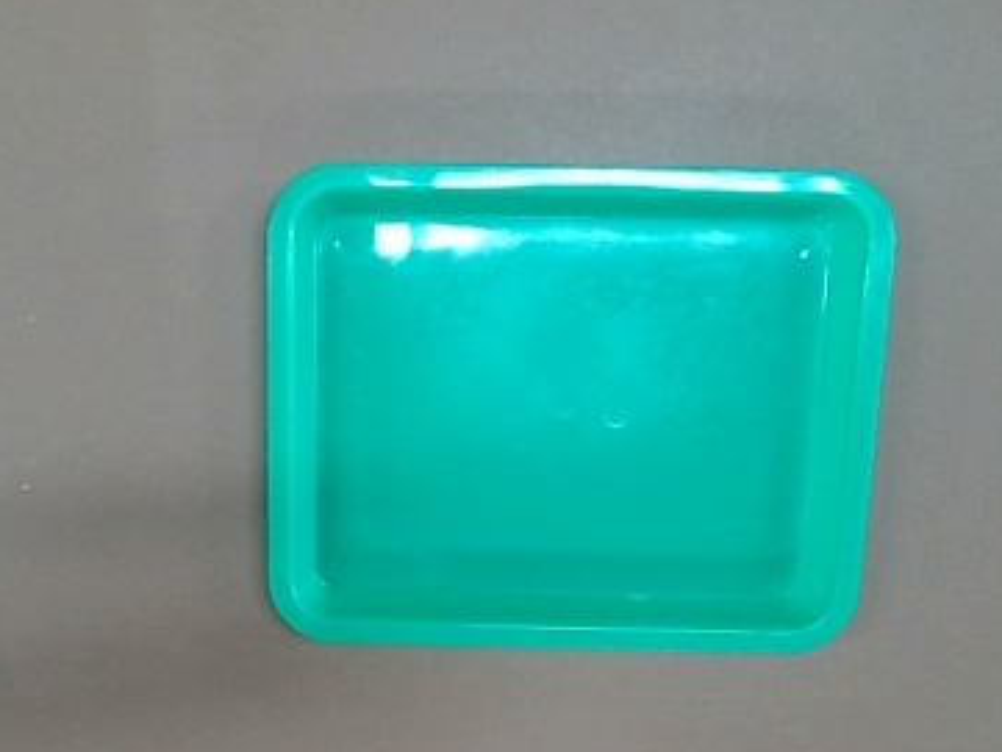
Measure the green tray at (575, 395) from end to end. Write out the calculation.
Real span ≈ 33.1 cm
Edges: (271, 403), (876, 412)
Span in pixels = √((876 − 271)² + (412 − 403)²) = 605 px
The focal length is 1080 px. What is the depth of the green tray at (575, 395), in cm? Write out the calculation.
Distance from the camera = focal length × real span / span in pixels = 1080 × 33.1 / 605 = 59.1 cm
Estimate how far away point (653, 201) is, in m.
0.576
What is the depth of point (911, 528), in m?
0.615
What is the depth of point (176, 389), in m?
0.618
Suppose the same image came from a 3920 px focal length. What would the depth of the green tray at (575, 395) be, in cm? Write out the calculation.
Distance from the camera = focal length × real span / span in pixels = 3920 × 33.1 / 605 = 214.5 cm
